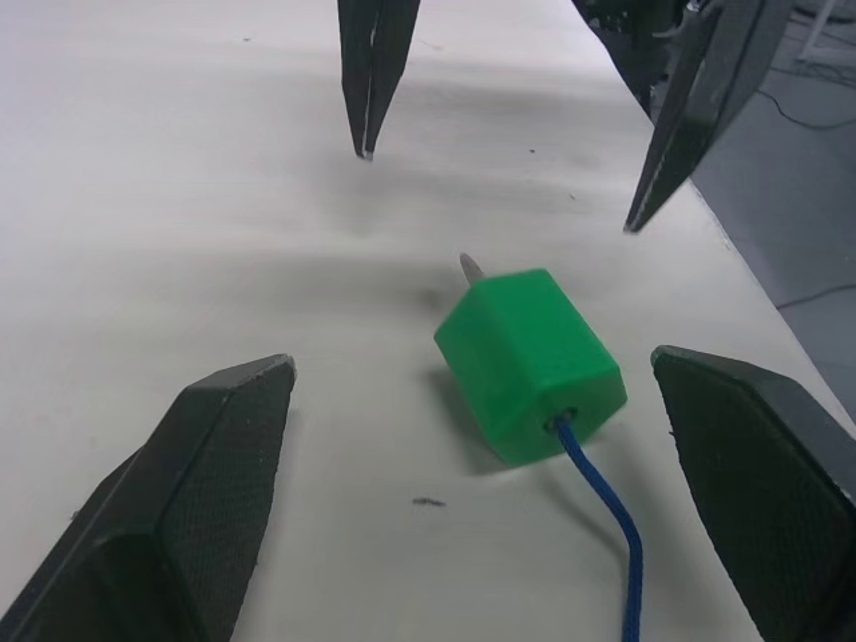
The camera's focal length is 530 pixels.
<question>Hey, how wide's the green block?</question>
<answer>About 1.1 inches, judging by the image.</answer>
